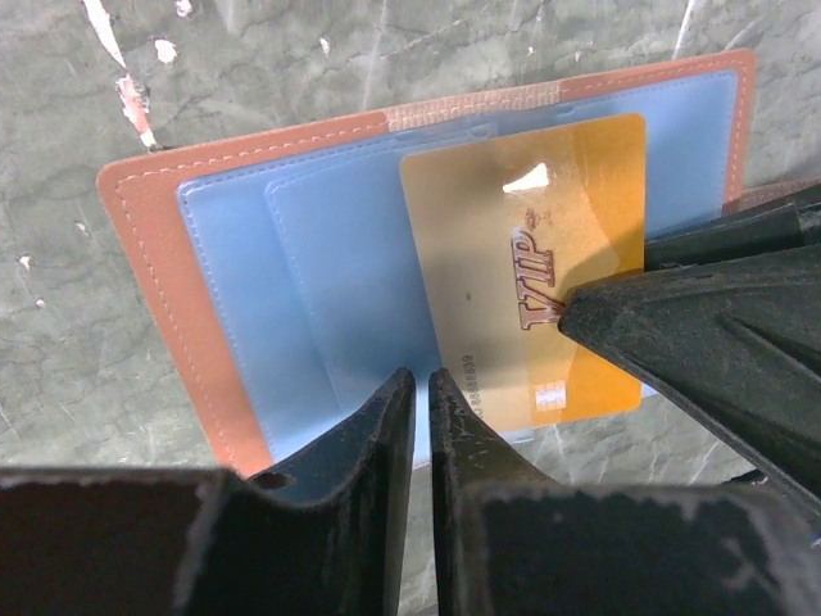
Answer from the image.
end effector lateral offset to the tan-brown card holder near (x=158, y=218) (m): left: 0.055
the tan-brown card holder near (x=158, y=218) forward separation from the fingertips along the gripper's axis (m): 0.009
